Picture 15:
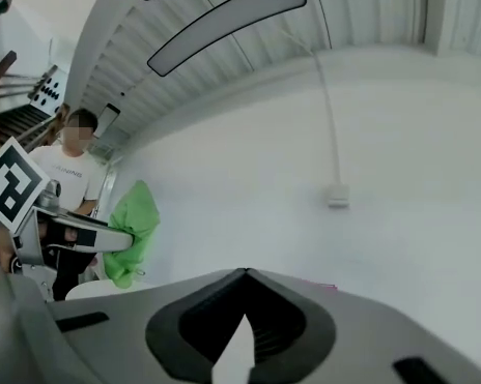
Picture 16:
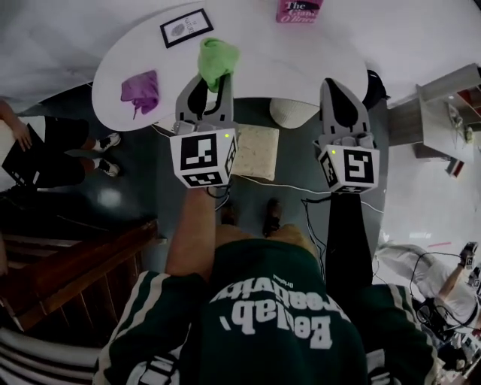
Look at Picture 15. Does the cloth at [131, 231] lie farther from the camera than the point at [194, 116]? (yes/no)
No
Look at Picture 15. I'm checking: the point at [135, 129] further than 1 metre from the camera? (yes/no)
Yes
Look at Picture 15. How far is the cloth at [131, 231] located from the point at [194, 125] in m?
1.40
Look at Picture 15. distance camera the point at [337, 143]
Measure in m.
0.67
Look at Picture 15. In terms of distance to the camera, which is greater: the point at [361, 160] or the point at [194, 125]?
point at [194, 125]
